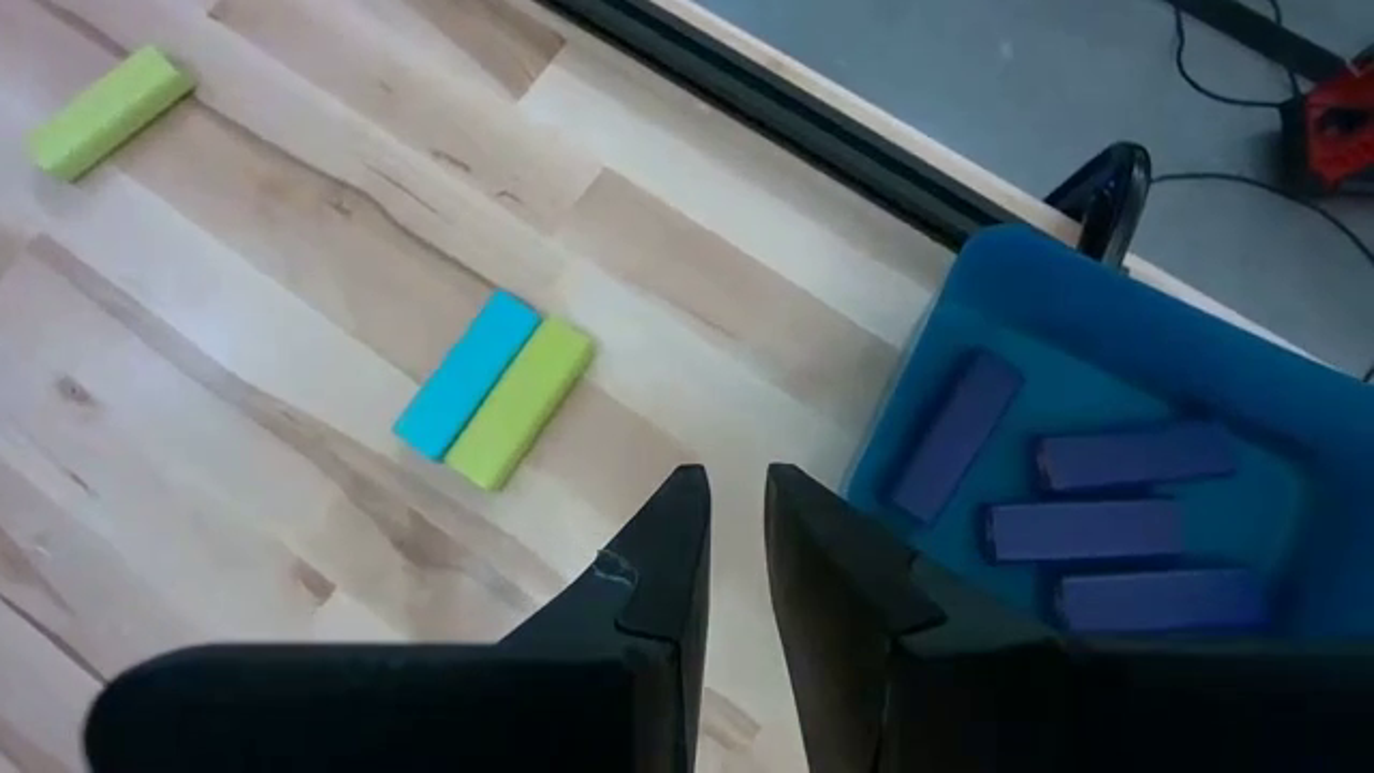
If x increases rightward in the image, is the image x of the yellow-green block at pixel (537, 383) minus the image x of the dark purple block at pixel (1132, 527) negative or positive?
Options: negative | positive
Answer: negative
Which of the cyan-blue block at pixel (451, 396) or the dark purple block at pixel (1132, 527) does not have the other one to its left, from the camera's view?
Options: the dark purple block | the cyan-blue block
Answer: the cyan-blue block
